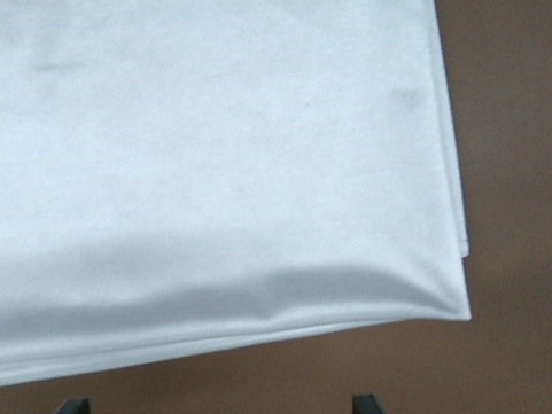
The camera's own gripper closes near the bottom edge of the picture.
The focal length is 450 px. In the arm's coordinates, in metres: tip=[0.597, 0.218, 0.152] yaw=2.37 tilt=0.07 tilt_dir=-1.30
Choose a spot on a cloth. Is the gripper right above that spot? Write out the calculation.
Cloth: pixel (149, 163)
Spot straight below the gripper: (248, 310)
Offset right in the picture ≈ -0.067 m
Offset up in the picture ≈ 0.102 m
Picture right, in the arm's axes = (cos(yaw), sin(yaw)) = (cos(2.37), sin(2.37)) = (-0.717, 0.697)
Picture up, in the arm's axes = (-sin(yaw), cos(yaw)) = (-0.697, -0.717)
Move = offset right × picture right + offset up × picture up = -0.067 × (-0.717, 0.697) + 0.102 × (-0.697, -0.717) = (-0.023, -0.120) m
Goal = tip + move = (0.597, 0.218) + (-0.023, -0.120) = (0.574, 0.098) m
Distance to move = √((-0.023)² + (-0.120)²) = 0.122 m
Lined up (within 0.02 m)? 0.122 ≥ 0.02, so no
